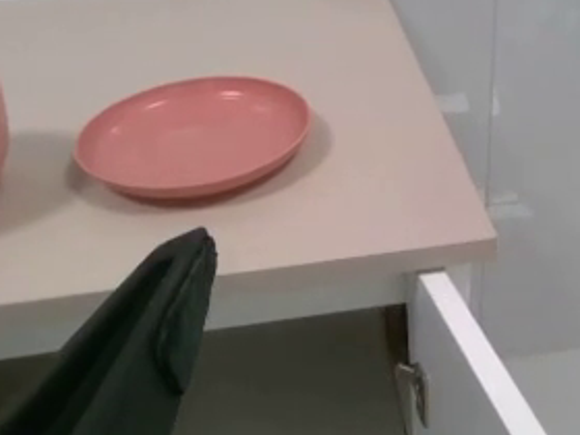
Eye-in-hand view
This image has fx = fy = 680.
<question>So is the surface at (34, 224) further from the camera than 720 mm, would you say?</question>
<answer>no</answer>
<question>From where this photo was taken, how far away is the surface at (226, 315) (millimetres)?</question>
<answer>448 mm from the camera.</answer>
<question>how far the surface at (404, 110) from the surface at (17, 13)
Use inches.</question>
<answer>It comes to 21.2 in.</answer>
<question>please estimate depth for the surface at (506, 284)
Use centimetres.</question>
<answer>The camera is 124.6 cm from the surface at (506, 284).</answer>
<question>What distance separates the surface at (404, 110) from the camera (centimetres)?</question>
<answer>I'd say 54.6 cm.</answer>
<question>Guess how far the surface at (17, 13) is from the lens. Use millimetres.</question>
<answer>878 mm.</answer>
